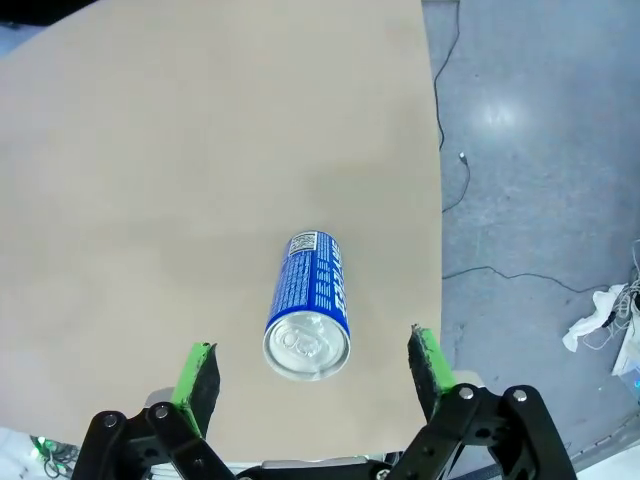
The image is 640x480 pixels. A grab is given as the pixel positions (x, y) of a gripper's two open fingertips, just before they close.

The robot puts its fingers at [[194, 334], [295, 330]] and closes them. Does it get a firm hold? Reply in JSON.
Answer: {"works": false, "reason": "finger_hits_object"}

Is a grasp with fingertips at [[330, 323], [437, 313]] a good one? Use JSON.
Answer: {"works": false, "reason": "finger_hits_object"}

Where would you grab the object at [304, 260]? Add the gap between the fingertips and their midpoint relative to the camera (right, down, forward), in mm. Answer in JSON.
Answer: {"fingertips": [[254, 315], [363, 321]], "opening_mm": 72, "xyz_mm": [-7, 47, 233]}

